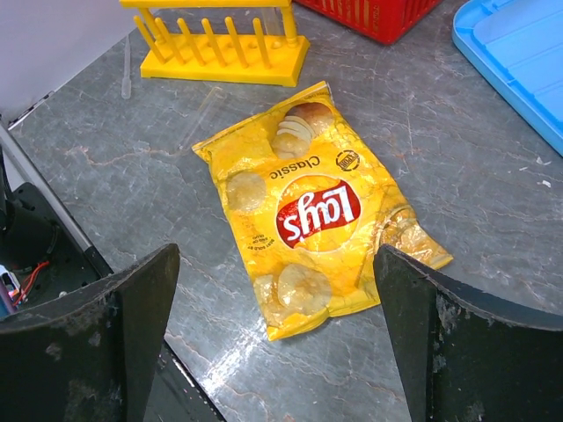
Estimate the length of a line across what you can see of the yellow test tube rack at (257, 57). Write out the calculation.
Actual size: about 21.5 cm
Opposite edges: (147, 43), (308, 43)
Apparent size = 308 - 147 = 161 px
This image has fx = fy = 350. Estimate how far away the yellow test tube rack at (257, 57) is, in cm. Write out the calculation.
Depth = focal length * actual size / apparent size = 350 * 21.5 / 161 = 46.7 cm
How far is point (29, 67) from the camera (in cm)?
55.5
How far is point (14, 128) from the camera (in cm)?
51.2
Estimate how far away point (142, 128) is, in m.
0.457
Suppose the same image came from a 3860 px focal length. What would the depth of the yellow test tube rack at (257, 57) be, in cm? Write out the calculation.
Depth = focal length * actual size / apparent size = 3860 * 21.5 / 161 = 515.5 cm
